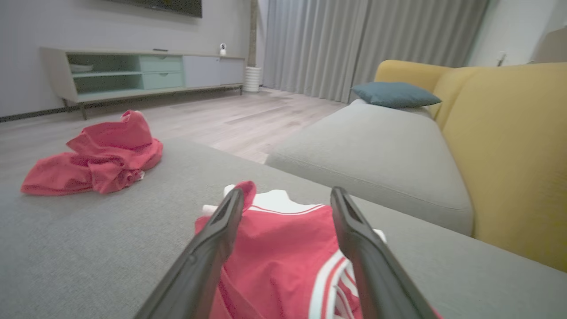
### Quick one: depth of pixel (x=241, y=110)? (in m)
2.39

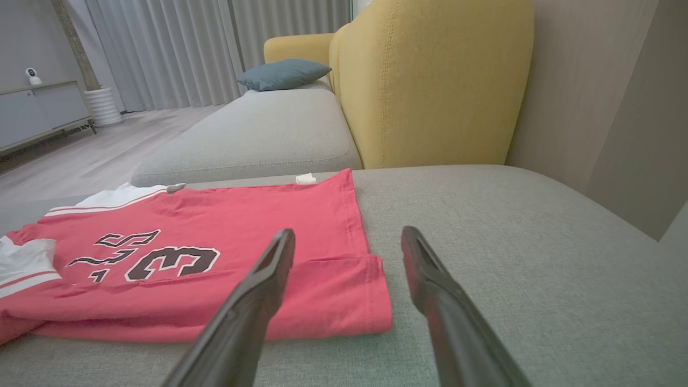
### Quick one: depth of pixel (x=510, y=198)? (in m)
0.34

